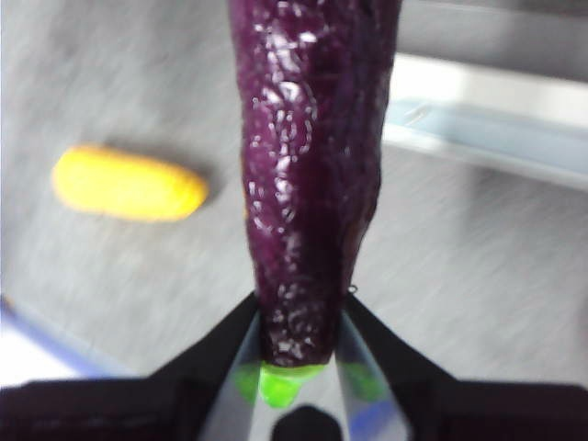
1. Can I get the width of the yellow corn cob?
1.9 in
2. The eggplant or the yellow corn cob: which one is farther away from the camera?
the yellow corn cob
